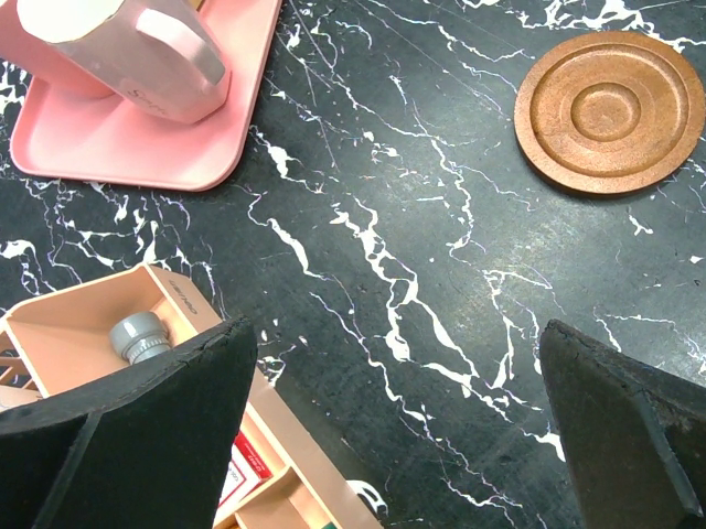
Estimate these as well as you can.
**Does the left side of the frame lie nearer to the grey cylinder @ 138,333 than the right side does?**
Yes

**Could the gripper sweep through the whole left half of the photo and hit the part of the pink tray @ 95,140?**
Yes

